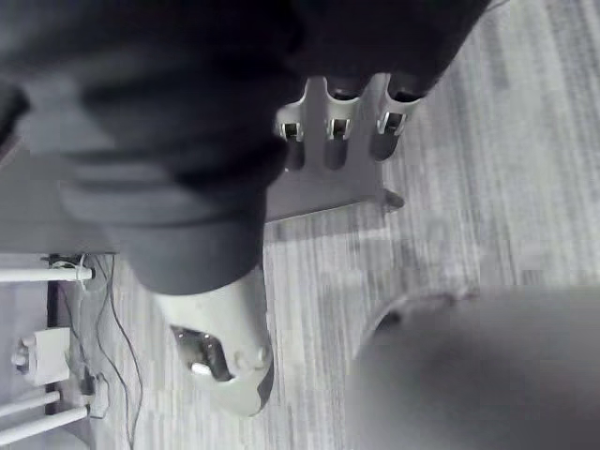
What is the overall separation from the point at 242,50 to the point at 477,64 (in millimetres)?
693

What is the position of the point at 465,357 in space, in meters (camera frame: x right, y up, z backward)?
(0.098, -0.070, -0.161)

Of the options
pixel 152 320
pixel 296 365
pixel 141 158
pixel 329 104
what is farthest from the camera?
pixel 152 320

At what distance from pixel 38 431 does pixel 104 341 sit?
21.95 inches

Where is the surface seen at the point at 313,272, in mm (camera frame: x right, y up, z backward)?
(53, -94, -717)

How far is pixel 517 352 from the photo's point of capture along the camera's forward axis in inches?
6.01

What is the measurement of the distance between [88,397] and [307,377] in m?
1.174

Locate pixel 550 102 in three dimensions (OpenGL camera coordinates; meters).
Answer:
(0.449, 0.231, -0.485)

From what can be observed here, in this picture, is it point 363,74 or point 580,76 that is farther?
point 580,76

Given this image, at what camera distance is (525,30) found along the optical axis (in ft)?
1.671

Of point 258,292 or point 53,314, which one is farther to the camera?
point 53,314

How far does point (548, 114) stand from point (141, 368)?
4.547ft

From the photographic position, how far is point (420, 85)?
0.328 ft

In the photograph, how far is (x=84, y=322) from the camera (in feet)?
4.409

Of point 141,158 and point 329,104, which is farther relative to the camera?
point 329,104

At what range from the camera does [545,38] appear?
493mm

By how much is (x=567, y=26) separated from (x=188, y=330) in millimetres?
757

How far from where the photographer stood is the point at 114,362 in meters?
1.172

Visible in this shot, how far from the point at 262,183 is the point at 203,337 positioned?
0.039m

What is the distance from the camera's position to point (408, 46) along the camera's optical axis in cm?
6.7

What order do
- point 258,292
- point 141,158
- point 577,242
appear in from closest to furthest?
point 141,158, point 258,292, point 577,242

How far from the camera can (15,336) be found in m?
1.435

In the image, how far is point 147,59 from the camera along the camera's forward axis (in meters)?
0.039
